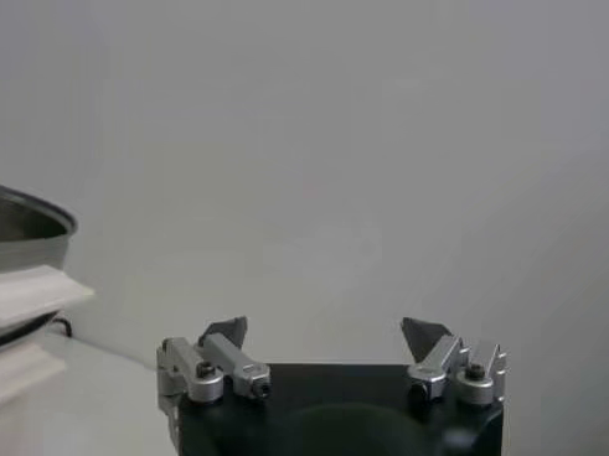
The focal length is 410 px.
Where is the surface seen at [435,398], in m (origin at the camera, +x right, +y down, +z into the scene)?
(0.049, 0.063, 0.149)

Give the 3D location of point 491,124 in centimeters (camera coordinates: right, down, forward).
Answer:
(24.0, -13.2, 51.6)

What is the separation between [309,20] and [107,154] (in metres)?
0.344

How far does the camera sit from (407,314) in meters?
0.548

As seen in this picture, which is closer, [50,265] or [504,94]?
[50,265]

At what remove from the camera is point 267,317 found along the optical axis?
0.575m

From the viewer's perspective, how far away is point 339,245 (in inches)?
21.85

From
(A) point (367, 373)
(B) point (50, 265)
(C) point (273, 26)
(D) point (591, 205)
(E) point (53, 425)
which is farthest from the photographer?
(C) point (273, 26)

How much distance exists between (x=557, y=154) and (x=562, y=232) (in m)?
0.099

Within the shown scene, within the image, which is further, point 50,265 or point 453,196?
point 453,196

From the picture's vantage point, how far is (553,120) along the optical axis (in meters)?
0.503

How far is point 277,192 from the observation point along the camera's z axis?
1.847 ft

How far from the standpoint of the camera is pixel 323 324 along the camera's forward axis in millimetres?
565

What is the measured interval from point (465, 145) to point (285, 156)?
237mm

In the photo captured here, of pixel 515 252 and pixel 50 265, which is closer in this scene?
pixel 50 265

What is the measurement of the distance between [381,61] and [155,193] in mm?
363

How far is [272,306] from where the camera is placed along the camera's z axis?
57.3 cm

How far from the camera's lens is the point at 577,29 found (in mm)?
491

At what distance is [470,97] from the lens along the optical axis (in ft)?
1.700

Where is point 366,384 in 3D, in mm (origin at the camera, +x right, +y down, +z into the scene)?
(24, 60, 154)

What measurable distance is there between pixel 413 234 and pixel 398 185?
0.069 m

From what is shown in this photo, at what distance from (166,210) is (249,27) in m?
0.280

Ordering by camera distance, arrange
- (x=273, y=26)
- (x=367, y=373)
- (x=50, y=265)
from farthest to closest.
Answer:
(x=273, y=26) → (x=50, y=265) → (x=367, y=373)
